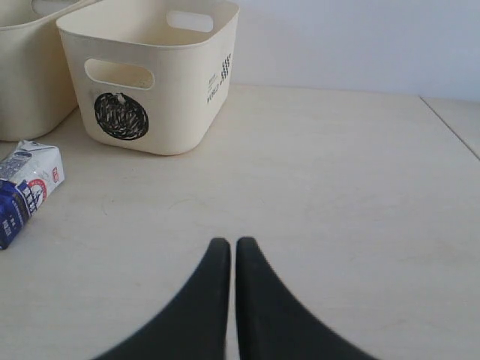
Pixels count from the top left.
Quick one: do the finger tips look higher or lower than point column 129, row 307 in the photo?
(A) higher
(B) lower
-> (A)
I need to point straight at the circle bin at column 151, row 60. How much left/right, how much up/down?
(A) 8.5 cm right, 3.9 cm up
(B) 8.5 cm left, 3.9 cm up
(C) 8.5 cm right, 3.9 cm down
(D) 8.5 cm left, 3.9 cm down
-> (B)
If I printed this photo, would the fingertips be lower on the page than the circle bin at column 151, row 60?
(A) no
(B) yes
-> (B)
